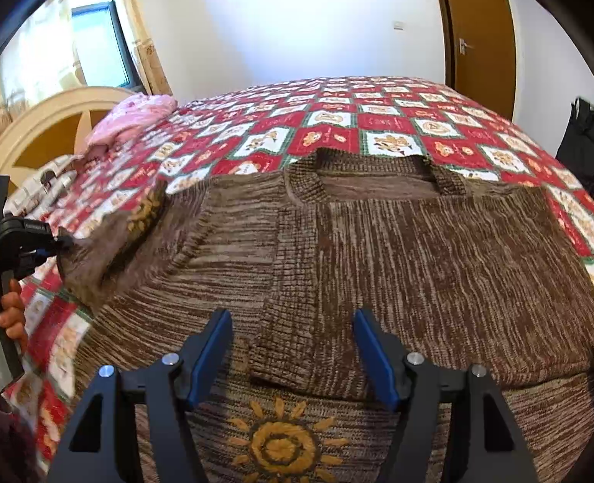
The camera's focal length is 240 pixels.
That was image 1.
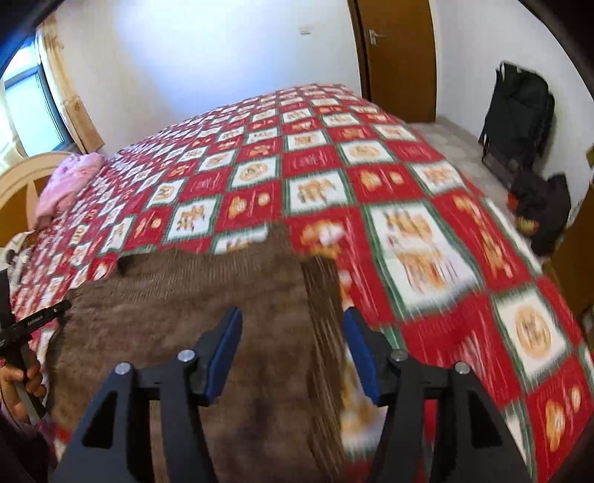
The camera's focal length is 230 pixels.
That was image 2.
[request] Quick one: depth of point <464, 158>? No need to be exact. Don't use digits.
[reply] fifty-four inches
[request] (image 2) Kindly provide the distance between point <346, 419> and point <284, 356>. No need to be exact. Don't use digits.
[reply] three inches
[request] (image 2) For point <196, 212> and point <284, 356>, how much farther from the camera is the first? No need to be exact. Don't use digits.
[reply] seven inches
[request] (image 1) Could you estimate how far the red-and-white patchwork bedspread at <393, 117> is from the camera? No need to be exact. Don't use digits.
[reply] fifteen inches
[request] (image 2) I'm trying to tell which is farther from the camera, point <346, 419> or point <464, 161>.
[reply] point <464, 161>
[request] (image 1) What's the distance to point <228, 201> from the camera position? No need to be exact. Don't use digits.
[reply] eight inches
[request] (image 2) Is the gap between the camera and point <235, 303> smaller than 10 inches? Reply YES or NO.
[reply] YES
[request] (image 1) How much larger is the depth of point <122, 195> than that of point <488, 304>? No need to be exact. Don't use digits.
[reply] ten inches
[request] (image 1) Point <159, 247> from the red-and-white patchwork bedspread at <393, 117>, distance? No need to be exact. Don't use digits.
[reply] seventeen inches
